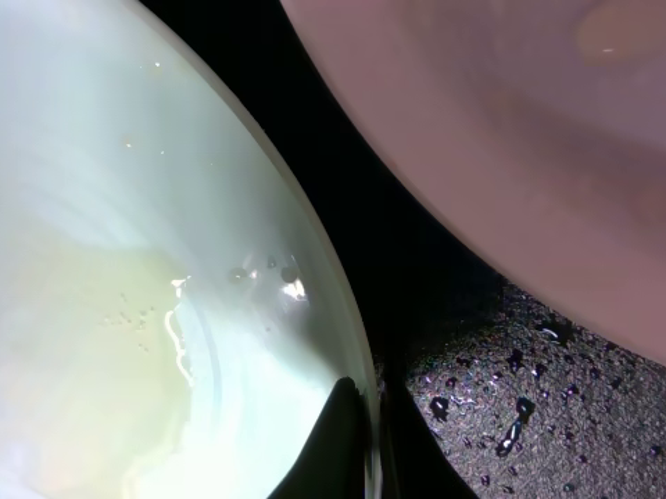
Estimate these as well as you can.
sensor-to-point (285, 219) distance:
9.1 cm.
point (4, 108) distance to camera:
9.8 cm.
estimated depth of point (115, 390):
12.0 cm.
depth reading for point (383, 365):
10.2 cm.
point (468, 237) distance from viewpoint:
7.8 cm.
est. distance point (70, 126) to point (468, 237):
8.4 cm.
